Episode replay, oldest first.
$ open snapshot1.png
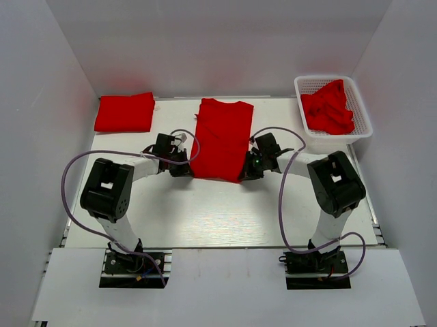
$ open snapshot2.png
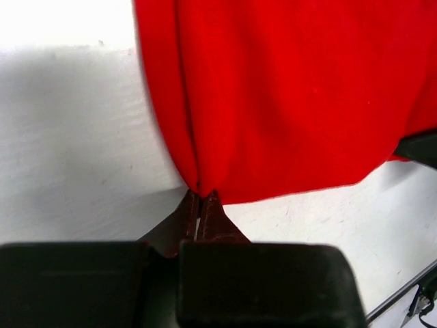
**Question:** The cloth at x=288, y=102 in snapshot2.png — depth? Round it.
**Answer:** 15 centimetres

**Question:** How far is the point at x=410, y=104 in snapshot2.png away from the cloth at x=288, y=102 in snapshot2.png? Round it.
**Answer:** 13 centimetres

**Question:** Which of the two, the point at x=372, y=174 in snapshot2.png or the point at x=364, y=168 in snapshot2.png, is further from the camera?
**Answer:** the point at x=372, y=174 in snapshot2.png

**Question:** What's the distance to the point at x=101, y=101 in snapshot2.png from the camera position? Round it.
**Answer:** 11 centimetres

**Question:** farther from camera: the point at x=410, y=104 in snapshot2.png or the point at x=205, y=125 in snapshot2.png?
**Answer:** the point at x=410, y=104 in snapshot2.png

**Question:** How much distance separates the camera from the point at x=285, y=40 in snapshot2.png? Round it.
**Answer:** 14 centimetres

